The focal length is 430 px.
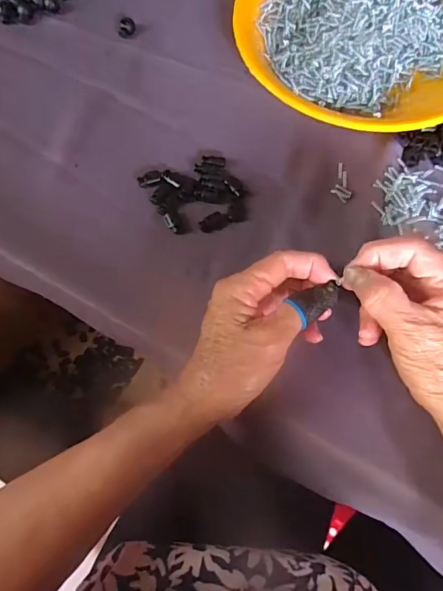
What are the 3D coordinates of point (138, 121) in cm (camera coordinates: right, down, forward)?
(-7.8, -16.4, 40.1)

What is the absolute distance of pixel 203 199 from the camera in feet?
1.189

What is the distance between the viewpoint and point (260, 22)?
0.399 m

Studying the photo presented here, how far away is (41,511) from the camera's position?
0.251m

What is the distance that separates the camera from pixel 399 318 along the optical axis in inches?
9.58

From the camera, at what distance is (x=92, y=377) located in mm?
860

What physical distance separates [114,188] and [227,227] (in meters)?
0.110

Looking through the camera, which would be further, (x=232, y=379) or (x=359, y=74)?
(x=359, y=74)

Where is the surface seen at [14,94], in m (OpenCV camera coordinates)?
(-0.201, -0.196, 0.413)

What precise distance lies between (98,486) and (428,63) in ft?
1.452

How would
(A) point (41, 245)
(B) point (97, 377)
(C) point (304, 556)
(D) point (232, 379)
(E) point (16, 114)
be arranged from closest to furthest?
(D) point (232, 379) → (C) point (304, 556) → (A) point (41, 245) → (E) point (16, 114) → (B) point (97, 377)

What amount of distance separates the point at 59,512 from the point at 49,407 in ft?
2.048

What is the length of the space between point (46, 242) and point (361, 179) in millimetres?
275

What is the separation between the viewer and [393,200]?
358 millimetres

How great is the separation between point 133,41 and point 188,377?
35.6cm

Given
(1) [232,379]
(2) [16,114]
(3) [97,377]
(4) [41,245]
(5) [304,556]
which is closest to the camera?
(1) [232,379]

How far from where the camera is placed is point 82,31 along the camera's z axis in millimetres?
436

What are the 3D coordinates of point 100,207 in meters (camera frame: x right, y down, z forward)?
(-0.107, -0.078, 0.374)

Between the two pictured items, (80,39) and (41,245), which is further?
(80,39)

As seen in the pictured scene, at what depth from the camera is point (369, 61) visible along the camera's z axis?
37.2cm

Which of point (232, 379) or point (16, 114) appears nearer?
point (232, 379)

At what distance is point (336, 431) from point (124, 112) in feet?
1.107

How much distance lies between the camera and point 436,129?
368 millimetres
